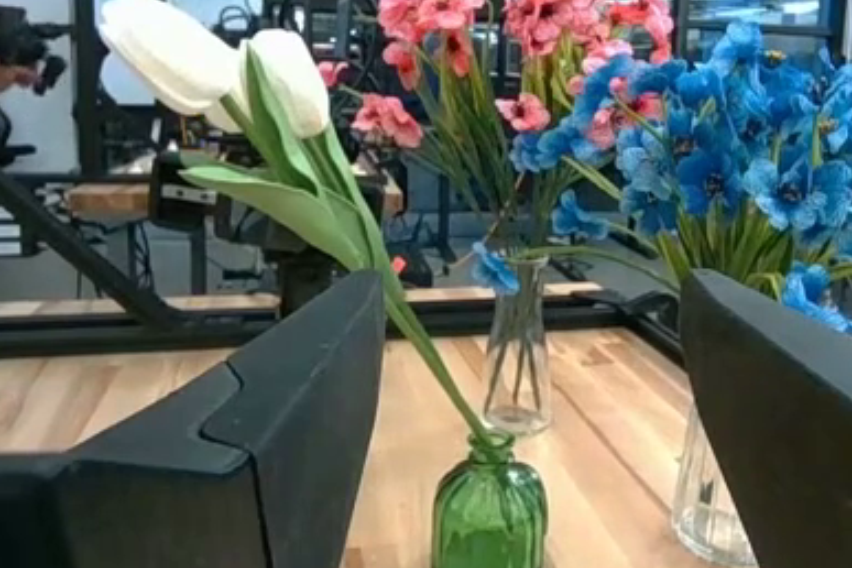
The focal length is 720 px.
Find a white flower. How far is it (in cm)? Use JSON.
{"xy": [298, 91], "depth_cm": 27.1}
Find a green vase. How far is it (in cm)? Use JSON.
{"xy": [489, 503], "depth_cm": 38.3}
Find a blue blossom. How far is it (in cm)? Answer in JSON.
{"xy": [494, 276], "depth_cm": 49.8}
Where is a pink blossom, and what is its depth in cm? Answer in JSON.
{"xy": [527, 115], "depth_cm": 43.7}
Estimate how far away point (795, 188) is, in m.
0.29
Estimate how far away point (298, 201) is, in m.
0.27
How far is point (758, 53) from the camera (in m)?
0.29
